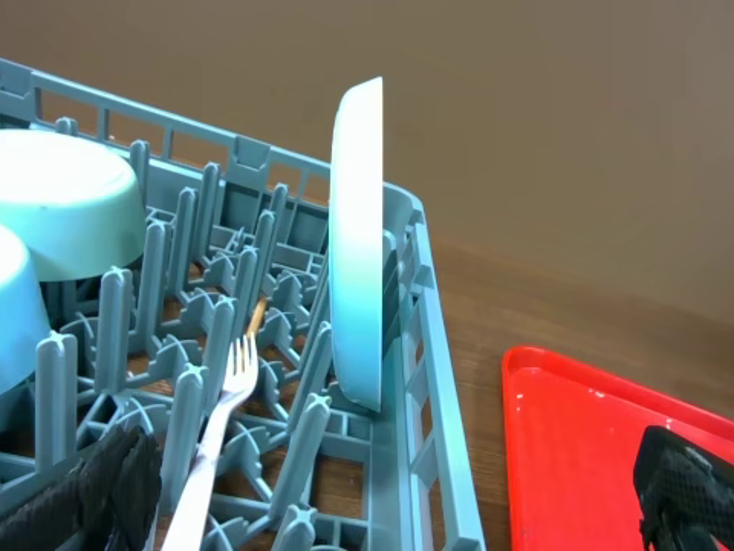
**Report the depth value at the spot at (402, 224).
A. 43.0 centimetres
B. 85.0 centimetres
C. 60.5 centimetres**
A.

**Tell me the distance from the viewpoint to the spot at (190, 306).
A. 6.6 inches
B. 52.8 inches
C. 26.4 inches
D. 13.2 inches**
D.

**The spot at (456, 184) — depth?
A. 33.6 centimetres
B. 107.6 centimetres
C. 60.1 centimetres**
C.

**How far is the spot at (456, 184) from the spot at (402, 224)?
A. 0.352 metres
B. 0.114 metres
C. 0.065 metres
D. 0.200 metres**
D.

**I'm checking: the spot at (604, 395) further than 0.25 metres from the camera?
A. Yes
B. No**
A.

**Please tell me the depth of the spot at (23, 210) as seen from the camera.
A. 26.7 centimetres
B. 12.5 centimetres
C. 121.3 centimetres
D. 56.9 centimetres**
A.

